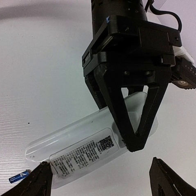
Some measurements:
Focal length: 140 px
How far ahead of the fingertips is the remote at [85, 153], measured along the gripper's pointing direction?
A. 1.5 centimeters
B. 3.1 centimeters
A. 1.5 centimeters
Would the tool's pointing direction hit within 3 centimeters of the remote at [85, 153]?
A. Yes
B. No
A. Yes
